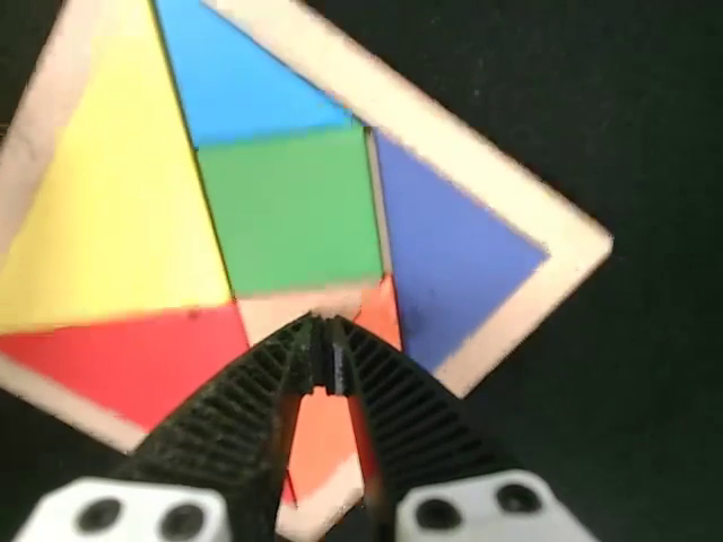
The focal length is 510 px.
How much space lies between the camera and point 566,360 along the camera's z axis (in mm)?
136

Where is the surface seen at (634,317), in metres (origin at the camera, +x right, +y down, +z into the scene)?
(0.071, 0.014, 0.130)

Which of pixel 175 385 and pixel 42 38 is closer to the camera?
pixel 42 38

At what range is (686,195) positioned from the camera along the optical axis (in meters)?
0.118

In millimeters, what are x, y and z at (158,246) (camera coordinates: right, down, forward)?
(-46, -4, 121)

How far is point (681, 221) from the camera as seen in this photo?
12.0cm

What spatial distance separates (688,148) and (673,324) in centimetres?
4.5

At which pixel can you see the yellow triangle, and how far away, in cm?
[102,226], 12.0 cm

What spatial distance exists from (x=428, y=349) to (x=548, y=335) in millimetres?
32

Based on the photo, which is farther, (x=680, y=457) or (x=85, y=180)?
(x=680, y=457)

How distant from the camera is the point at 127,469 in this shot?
0.268ft

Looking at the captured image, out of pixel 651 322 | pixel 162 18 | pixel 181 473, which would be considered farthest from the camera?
pixel 651 322

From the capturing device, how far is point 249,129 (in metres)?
0.111

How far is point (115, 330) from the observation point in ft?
0.429

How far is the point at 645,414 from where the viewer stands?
14.2 cm

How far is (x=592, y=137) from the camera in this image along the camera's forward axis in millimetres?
114

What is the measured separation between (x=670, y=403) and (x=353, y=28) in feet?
0.417

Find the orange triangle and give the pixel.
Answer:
[323,446]

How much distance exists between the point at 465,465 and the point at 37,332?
0.111 m
